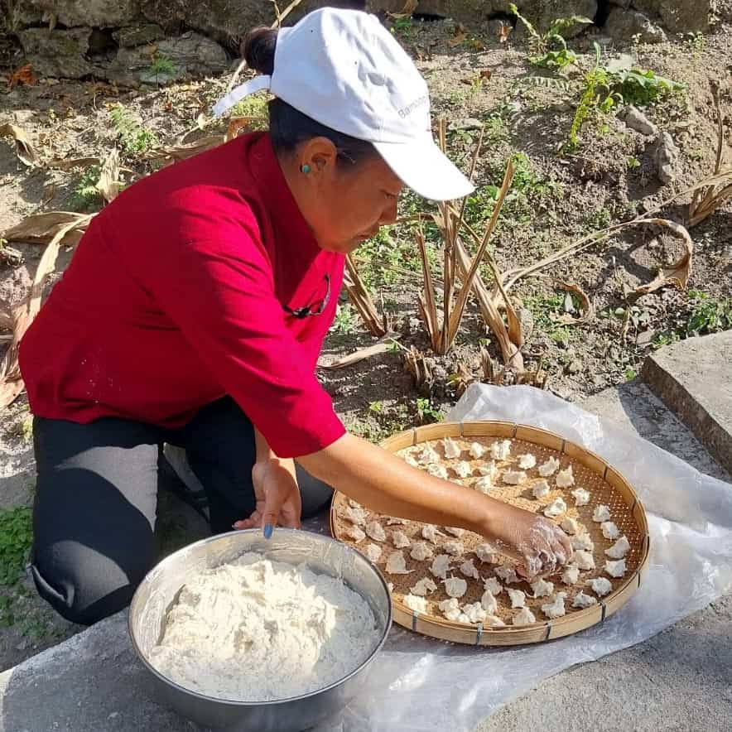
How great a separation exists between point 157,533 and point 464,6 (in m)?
3.52

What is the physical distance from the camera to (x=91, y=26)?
4551 mm

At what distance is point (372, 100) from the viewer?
145 centimetres

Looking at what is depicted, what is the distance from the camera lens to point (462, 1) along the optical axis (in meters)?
4.58

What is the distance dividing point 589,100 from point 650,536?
7.16ft

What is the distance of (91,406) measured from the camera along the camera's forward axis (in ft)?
6.56

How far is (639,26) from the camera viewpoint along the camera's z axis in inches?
172

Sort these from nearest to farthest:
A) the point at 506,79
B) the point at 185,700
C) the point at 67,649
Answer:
the point at 185,700
the point at 67,649
the point at 506,79

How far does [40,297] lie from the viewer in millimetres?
3012

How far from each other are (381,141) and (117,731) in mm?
1120

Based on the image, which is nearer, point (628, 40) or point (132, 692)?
point (132, 692)

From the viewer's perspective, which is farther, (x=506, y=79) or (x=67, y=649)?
(x=506, y=79)

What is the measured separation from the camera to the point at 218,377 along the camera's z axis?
1589 mm

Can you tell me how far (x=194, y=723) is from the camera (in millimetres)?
1536

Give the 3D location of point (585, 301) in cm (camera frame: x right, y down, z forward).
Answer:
(76, -22, 304)

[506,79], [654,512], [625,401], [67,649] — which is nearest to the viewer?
[67,649]

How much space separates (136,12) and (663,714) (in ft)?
13.9

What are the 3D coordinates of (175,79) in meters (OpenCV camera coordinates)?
(-0.95, -1.44, 4.41)

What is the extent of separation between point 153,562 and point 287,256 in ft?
2.50

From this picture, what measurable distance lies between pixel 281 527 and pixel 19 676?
561mm

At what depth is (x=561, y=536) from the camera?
1.75 meters

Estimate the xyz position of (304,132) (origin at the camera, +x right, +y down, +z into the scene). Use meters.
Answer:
(-0.11, -0.41, 1.53)

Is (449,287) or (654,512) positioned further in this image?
(449,287)
